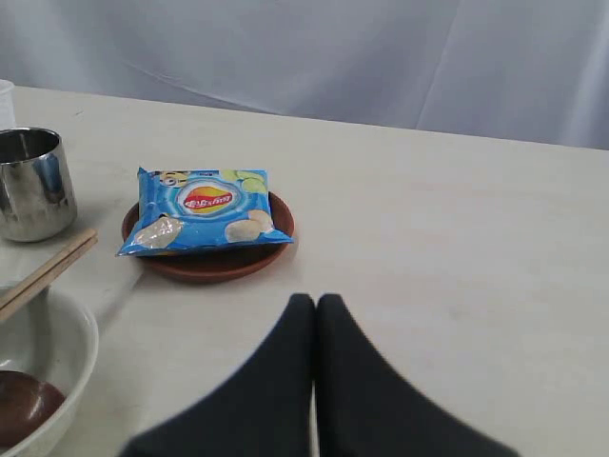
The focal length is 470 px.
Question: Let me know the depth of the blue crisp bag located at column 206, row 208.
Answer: 15.5 inches

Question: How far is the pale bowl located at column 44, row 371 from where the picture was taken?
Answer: 11.4 inches

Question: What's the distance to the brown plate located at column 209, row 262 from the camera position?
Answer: 15.0 inches

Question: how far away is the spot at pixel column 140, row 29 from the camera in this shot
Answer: 35.3 inches

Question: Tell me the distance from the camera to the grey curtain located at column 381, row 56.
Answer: 33.9 inches

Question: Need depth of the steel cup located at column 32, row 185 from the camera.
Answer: 14.8 inches

